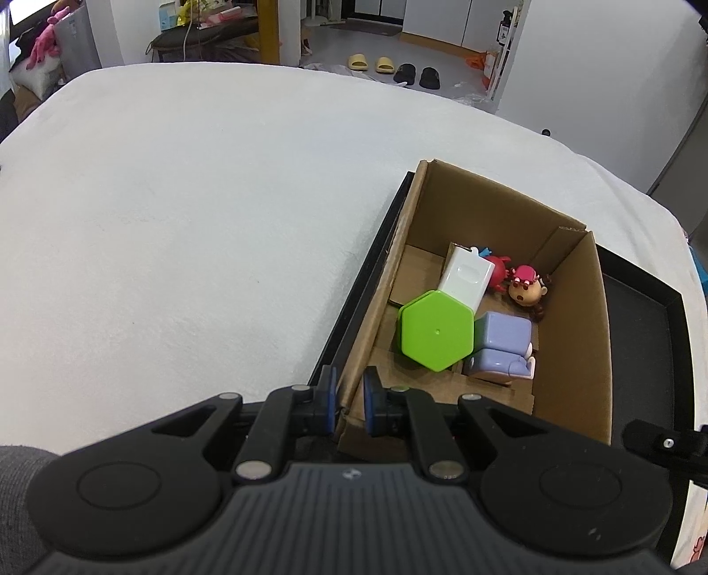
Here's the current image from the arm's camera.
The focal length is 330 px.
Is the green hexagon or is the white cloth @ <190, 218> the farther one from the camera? the white cloth
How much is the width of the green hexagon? 5.1 cm
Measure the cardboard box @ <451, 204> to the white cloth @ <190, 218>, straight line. 25.4 cm
